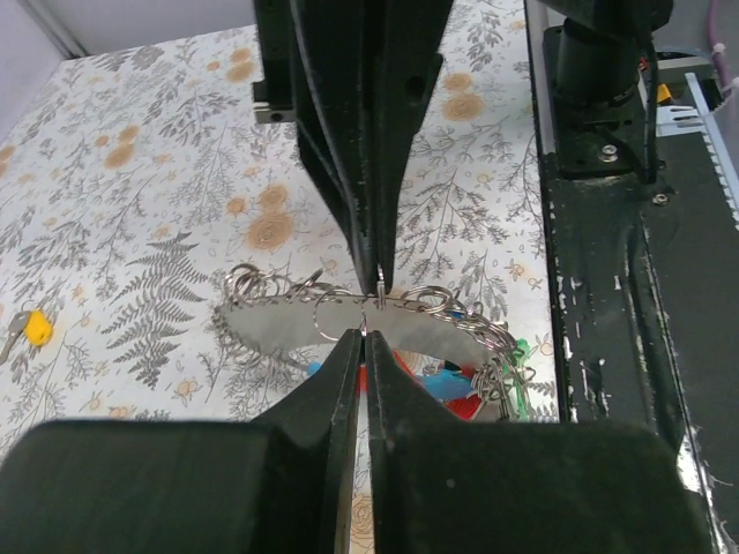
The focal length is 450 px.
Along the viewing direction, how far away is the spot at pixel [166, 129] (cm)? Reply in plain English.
The camera sees the spot at pixel [166, 129] at a depth of 53.7 centimeters.
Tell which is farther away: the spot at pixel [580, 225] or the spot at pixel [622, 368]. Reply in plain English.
Of the spot at pixel [580, 225] and the spot at pixel [622, 368], the more distant from the viewpoint is the spot at pixel [580, 225].
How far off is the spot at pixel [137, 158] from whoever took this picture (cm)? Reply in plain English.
The picture puts the spot at pixel [137, 158] at a depth of 51.9 centimeters.
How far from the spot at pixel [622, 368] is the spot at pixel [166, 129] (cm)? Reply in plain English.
The estimated distance from the spot at pixel [622, 368] to the spot at pixel [166, 129] is 53.6 centimeters.
